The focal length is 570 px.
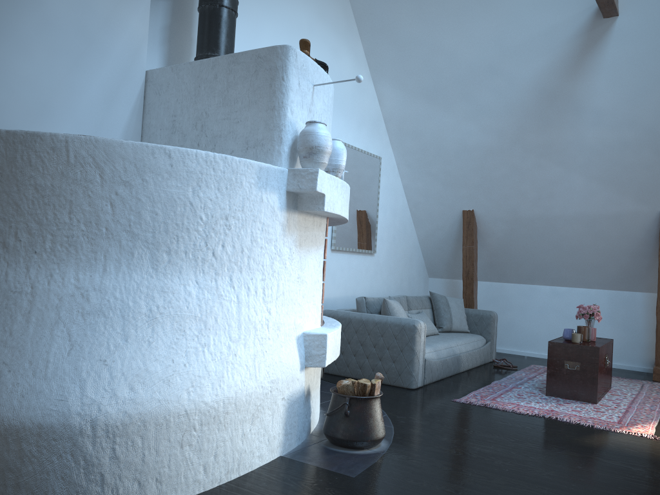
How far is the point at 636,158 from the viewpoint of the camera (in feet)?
19.5

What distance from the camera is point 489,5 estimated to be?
5.69 metres

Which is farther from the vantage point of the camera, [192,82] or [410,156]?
[410,156]

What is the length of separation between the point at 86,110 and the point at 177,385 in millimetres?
1945

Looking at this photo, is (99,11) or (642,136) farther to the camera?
(642,136)

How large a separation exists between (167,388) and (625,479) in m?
2.47

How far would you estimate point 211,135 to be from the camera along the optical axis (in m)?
3.52

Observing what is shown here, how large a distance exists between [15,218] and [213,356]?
1092mm

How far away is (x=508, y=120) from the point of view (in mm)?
6345

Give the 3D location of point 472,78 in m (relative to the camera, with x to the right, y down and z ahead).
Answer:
(1.56, -1.85, 6.24)

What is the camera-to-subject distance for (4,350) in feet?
7.68

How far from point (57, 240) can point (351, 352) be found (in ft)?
10.8

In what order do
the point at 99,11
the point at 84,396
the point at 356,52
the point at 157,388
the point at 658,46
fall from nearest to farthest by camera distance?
the point at 84,396
the point at 157,388
the point at 99,11
the point at 658,46
the point at 356,52

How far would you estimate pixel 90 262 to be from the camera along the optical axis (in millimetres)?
2608

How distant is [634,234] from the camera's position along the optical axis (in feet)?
21.3

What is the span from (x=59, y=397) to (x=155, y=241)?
817 millimetres

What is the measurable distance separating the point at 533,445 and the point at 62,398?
280 cm

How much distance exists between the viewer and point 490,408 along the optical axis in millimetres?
4542

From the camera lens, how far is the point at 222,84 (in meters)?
3.49

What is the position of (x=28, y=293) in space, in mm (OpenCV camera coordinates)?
(-1318, 201, 2494)

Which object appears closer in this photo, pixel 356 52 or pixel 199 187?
pixel 199 187

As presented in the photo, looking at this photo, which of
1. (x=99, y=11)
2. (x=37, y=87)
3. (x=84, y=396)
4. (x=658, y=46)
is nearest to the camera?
(x=84, y=396)

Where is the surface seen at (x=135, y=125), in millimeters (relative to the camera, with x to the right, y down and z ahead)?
(-1299, -816, 3820)
